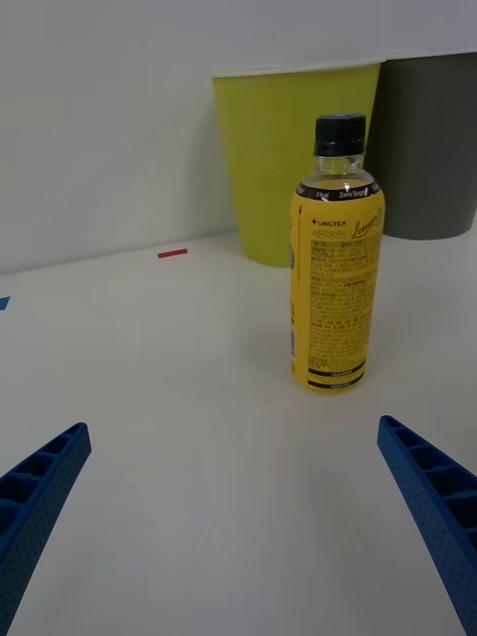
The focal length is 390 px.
(1) Check whether the distance from the camera to the spot at (301, 432) is below 0.1 meters.
(1) No
(2) Yes
Solution: (1) No
(2) How much distance separates the camera from the spot at (44, 109)?
(1) 0.501 meters
(2) 1.028 meters
(3) 2.110 meters
Solution: (1) 0.501 meters
(3) Depth estimate for the spot at (173, 14), please.
(1) 0.921 meters
(2) 0.485 meters
(3) 1.748 meters
Solution: (2) 0.485 meters
(4) Ranking the spot at (162, 589) and the spot at (149, 283) by distance from the camera, which comes out farther?
(1) the spot at (162, 589)
(2) the spot at (149, 283)
Solution: (2) the spot at (149, 283)
(5) Which sits in front relative to the camera, the spot at (455, 201) or the spot at (72, 506)?
(1) the spot at (455, 201)
(2) the spot at (72, 506)
Solution: (2) the spot at (72, 506)
